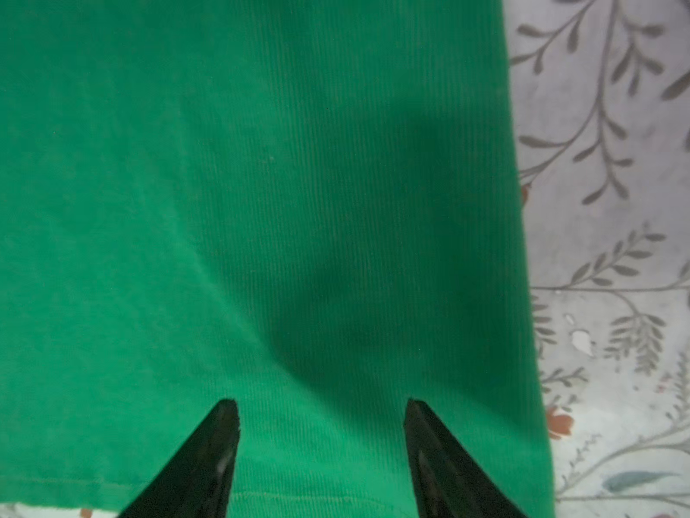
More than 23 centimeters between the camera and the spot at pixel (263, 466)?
nope
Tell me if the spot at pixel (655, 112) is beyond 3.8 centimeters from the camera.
yep
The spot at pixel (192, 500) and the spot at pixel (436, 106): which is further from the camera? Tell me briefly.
I think the spot at pixel (436, 106).
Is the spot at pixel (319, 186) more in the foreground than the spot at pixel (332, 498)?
yep
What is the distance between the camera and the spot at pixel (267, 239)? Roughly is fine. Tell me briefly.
Close to 10 centimeters.
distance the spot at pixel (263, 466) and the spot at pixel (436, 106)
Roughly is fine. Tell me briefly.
roughly 15 centimeters
